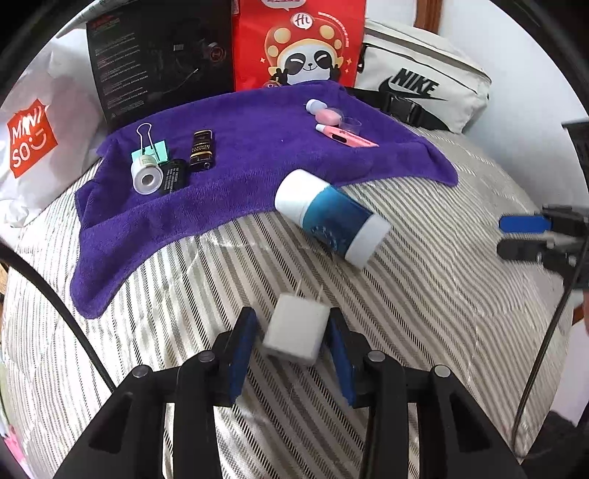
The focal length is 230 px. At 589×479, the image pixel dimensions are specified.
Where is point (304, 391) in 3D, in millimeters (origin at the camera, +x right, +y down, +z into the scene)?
(7, 71, 104)

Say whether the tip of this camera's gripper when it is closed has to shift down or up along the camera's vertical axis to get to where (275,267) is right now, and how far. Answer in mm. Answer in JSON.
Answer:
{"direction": "up", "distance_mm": 27}

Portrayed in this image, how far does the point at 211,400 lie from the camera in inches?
2.29

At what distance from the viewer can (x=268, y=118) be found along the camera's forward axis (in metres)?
0.261

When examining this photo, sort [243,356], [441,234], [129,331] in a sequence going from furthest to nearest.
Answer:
[441,234], [129,331], [243,356]

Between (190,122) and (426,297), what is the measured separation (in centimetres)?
32.5

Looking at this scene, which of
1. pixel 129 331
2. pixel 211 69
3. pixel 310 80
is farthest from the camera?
pixel 310 80

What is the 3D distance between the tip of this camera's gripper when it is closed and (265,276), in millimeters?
29

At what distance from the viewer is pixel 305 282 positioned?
0.141 meters

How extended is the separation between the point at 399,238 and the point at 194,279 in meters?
0.155

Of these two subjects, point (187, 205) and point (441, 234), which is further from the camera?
point (441, 234)

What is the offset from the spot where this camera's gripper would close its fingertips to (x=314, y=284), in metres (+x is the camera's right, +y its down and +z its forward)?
(0.015, -0.017, 0.010)

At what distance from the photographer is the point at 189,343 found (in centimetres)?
11.5

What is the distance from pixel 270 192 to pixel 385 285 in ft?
0.333

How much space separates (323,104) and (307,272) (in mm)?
250

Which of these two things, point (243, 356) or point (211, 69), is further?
point (211, 69)

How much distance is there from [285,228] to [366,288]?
2.77 inches

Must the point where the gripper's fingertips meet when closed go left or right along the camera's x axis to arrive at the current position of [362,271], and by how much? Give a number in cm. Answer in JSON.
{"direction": "right", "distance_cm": 4.9}

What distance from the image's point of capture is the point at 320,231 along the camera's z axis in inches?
5.49

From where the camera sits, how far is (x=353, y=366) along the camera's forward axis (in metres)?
0.073

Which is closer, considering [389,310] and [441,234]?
[389,310]

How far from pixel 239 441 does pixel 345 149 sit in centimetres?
20.9

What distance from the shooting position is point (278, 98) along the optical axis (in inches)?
10.67

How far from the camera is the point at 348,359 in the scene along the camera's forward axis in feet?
0.251

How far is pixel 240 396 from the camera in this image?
10.1 centimetres

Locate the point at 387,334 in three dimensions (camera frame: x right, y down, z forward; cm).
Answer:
(5.9, 4.7, 12.2)

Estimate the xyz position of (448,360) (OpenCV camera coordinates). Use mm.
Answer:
(103, 68, 109)
